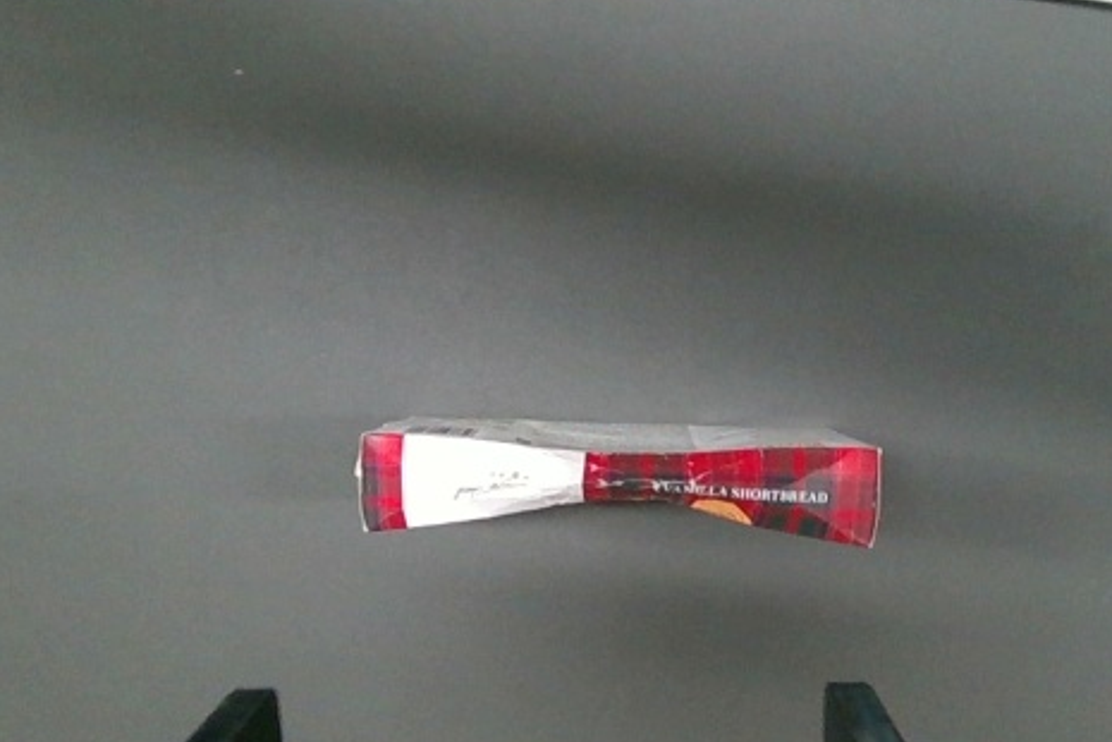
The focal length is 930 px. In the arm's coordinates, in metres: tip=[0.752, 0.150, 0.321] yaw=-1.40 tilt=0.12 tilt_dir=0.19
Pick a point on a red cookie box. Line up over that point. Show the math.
Red cookie box: at (622, 487)
Spot straight below the gripper: (583, 504)
Error right in the picture ≈ 0.016 m
Error up in the picture ≈ 0.007 m
Picture right, in the arm's axes = (cos(yaw), sin(yaw)) = (cos(-1.40), sin(-1.40)) = (0.170, -0.985)
Picture up, in the arm's axes = (-sin(yaw), cos(yaw)) = (0.985, 0.170)
Move = error right × picture right + error up × picture up = 0.016 × (0.170, -0.985) + 0.007 × (0.985, 0.170) = (0.010, -0.015) m
New position = tip + move = (0.752, 0.150) + (0.010, -0.015) = (0.762, 0.135) m
Distance to move = √(0.010² + (-0.015)²) = 0.018 m
Lined up before the move (within 0.02 m)? 0.018 < 0.02, so yes
